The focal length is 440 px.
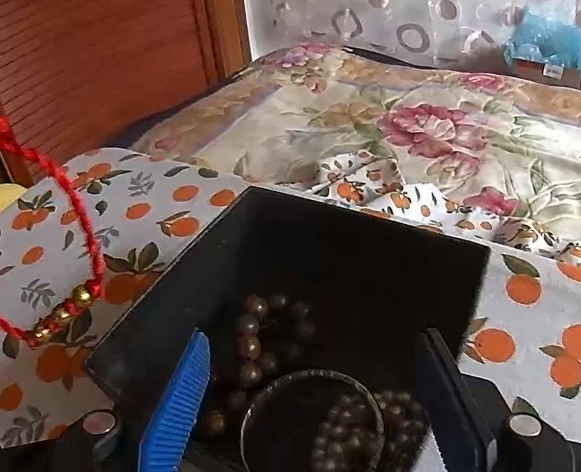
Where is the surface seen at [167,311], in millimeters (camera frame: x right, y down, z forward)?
(-56, 34, 191)

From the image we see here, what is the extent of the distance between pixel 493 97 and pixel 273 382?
3.618ft

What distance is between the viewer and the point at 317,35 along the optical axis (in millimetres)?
2017

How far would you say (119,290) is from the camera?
26.4 centimetres

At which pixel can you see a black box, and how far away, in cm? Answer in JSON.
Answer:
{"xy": [329, 263], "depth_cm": 21.7}

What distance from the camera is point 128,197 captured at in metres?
0.345

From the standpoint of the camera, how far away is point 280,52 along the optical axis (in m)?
1.321

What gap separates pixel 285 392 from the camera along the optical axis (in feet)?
0.604

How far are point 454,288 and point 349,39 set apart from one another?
2029mm

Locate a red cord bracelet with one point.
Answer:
[32,242]

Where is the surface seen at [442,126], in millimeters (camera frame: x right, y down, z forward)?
(355, -256, 956)

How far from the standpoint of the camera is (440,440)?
0.289 ft

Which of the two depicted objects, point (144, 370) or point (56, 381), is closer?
point (144, 370)

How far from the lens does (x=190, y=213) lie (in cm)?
31.5

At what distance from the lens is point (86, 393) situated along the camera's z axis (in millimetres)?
207

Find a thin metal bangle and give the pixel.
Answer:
[314, 415]

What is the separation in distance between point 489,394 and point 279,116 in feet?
3.323

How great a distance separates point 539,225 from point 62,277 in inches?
27.12

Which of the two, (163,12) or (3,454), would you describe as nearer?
(3,454)
